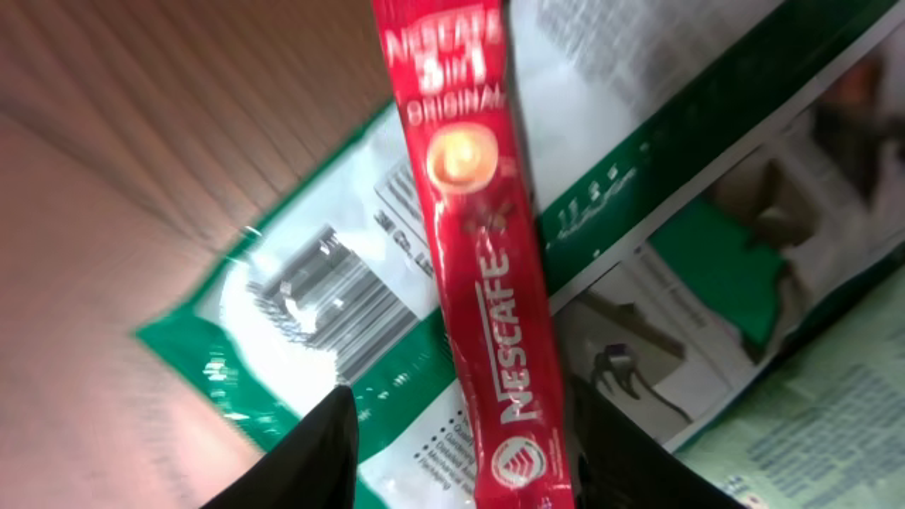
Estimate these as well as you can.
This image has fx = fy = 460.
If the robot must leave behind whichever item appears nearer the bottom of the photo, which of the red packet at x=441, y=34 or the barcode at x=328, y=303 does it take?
The red packet.

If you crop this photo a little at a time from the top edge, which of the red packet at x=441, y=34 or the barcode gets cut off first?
The red packet.

